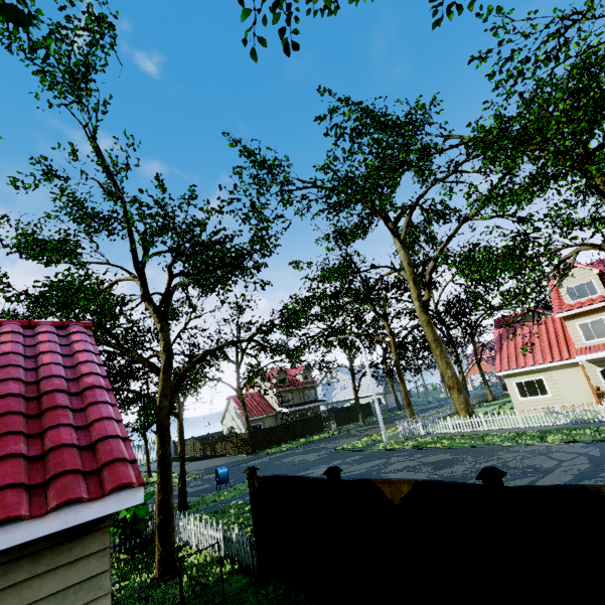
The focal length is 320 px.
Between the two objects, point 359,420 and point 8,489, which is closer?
point 8,489

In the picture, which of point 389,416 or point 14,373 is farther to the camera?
point 389,416

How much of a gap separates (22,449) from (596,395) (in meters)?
26.0

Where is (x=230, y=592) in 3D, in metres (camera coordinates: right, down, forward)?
(-1.72, 6.86, 7.59)

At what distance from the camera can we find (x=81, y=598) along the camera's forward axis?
388 centimetres

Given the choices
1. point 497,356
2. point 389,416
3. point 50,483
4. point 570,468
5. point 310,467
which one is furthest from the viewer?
point 389,416

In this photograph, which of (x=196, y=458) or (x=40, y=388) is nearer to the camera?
(x=40, y=388)

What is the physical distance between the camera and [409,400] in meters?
33.4

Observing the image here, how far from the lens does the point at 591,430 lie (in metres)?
16.1

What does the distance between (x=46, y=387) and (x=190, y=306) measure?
12810 millimetres

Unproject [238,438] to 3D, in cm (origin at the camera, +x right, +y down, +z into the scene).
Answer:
(-737, 1545, 3653)

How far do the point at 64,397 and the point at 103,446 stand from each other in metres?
1.29

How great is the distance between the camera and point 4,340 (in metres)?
5.91

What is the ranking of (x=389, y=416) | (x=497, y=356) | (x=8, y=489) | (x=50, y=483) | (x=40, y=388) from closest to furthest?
(x=8, y=489), (x=50, y=483), (x=40, y=388), (x=497, y=356), (x=389, y=416)

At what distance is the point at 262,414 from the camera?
142ft

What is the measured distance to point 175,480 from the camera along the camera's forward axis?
2628cm

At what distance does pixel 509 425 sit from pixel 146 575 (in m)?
21.2

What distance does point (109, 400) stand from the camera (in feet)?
17.9

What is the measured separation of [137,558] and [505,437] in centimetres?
1898

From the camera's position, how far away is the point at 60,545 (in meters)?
3.93

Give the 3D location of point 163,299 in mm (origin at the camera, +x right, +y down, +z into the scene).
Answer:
(-4776, -109, 10976)

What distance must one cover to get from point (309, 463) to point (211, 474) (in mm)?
8998

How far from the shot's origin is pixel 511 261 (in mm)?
10527
